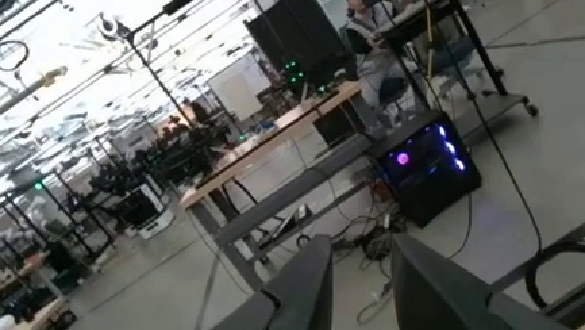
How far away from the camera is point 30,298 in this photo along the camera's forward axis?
4.533 meters

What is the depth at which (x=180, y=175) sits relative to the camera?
9.700ft

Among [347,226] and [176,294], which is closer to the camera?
[347,226]

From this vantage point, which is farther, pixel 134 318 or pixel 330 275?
pixel 134 318

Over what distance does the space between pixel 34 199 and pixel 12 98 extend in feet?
3.292

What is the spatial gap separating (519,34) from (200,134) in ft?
11.664

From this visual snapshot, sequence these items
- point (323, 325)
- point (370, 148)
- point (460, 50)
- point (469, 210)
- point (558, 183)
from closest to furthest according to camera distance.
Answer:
point (323, 325) → point (558, 183) → point (469, 210) → point (370, 148) → point (460, 50)

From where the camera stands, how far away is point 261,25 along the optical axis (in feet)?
8.977

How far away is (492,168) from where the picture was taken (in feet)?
8.180

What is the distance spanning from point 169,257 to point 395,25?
336.5 centimetres

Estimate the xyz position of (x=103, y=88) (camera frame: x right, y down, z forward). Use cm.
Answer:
(-176.9, -71.6, 422.0)

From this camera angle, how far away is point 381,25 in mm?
2810

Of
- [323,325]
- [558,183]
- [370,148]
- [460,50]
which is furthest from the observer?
[460,50]

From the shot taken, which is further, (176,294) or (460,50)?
(176,294)

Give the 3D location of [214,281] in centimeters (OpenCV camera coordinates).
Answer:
(-63.9, 96.4, 363.0)

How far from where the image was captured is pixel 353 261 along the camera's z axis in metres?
2.546

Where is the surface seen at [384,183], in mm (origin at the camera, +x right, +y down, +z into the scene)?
(529, 105, 2484)

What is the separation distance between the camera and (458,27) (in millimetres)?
3122

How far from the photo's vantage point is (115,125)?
4341 millimetres

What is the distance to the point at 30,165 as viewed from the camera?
4.385 meters

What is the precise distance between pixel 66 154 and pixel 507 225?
13.183 feet

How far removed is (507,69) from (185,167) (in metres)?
2.896

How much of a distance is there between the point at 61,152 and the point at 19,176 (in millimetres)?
481
